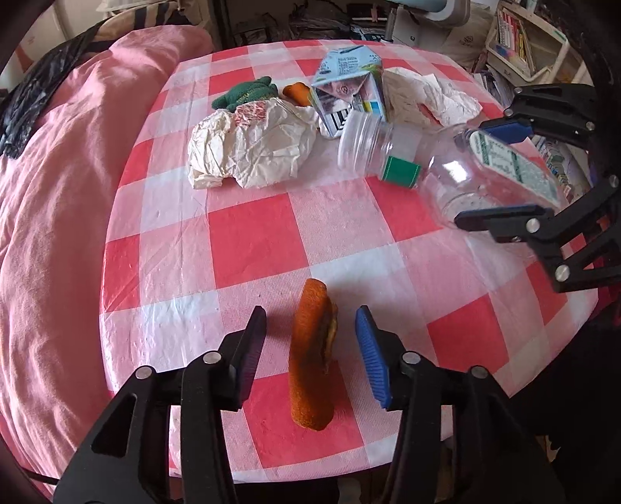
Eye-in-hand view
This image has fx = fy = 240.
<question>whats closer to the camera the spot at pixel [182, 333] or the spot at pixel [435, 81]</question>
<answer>The spot at pixel [182, 333].</answer>
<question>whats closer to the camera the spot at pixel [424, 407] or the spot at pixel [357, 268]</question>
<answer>The spot at pixel [424, 407].</answer>
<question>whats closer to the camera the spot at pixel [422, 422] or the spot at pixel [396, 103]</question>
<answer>The spot at pixel [422, 422].</answer>
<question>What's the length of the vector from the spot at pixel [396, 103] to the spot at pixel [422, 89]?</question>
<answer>Approx. 2.3 in.</answer>
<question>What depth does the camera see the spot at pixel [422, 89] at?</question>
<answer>Approx. 7.6 in.</answer>
